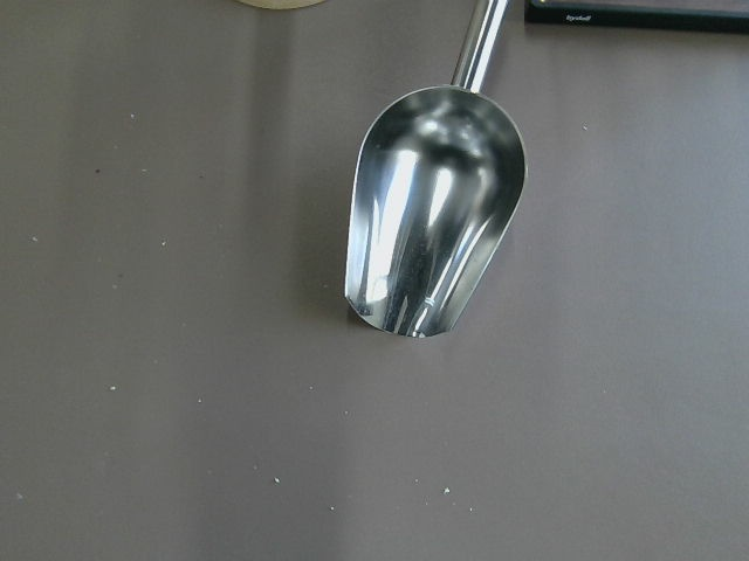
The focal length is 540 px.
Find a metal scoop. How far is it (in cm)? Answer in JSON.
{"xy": [433, 234], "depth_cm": 32.0}
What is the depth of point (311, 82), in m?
0.363
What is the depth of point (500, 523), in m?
0.319
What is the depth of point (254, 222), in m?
0.350
